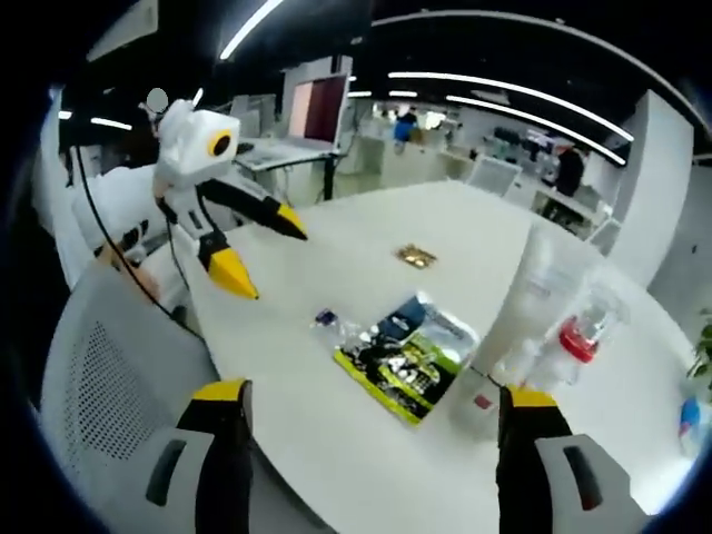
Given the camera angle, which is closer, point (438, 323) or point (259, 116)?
point (438, 323)

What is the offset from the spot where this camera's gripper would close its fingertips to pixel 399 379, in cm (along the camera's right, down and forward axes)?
(1.9, 5.2, 10.1)

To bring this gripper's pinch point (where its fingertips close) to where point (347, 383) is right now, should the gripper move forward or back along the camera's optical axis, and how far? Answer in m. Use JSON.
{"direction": "forward", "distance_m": 0.097}

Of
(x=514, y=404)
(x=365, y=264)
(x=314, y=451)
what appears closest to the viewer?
(x=514, y=404)

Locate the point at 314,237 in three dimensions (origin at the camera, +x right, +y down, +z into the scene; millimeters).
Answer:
(-112, -79, 453)

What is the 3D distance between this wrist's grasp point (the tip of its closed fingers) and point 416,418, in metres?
0.11

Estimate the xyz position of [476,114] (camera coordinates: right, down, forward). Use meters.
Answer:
(2.057, -3.172, 3.416)

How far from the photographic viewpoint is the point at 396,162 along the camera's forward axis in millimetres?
2650

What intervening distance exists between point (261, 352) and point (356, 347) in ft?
0.36

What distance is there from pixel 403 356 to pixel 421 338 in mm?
36

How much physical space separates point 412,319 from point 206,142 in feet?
0.99

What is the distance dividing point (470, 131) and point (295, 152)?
455.6 cm

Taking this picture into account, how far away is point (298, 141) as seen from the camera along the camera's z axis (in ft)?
2.29

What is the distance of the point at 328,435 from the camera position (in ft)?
0.58

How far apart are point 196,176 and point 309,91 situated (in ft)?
2.21

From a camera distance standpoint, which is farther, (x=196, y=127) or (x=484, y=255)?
(x=484, y=255)

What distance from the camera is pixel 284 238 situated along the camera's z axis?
1.448 feet

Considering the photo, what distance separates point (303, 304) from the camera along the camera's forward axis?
309 mm

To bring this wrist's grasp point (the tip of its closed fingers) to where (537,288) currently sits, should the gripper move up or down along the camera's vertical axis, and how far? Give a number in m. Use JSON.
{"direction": "up", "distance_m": 0.047}

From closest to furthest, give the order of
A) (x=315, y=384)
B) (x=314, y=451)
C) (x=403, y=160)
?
1. (x=314, y=451)
2. (x=315, y=384)
3. (x=403, y=160)

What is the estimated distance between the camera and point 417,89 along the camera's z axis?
3646mm

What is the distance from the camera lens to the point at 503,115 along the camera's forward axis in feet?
10.16

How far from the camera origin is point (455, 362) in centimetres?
25.0

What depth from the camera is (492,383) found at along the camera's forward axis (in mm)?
149

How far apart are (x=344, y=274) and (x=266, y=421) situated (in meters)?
0.24

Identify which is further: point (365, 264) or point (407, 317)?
point (365, 264)

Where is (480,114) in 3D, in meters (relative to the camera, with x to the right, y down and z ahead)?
(2.114, -3.160, 3.380)
